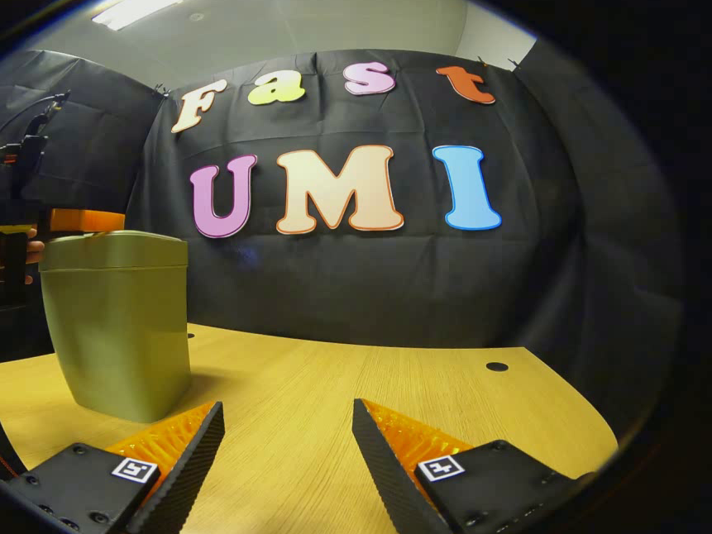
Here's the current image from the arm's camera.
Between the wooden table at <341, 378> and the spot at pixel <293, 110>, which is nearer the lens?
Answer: the wooden table at <341, 378>
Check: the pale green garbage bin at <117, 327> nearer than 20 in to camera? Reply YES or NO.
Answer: YES
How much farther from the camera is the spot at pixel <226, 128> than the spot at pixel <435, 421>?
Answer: 20.2 in
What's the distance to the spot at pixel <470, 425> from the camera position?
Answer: 12.1 in
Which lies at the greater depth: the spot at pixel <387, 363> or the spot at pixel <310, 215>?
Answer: the spot at pixel <310, 215>
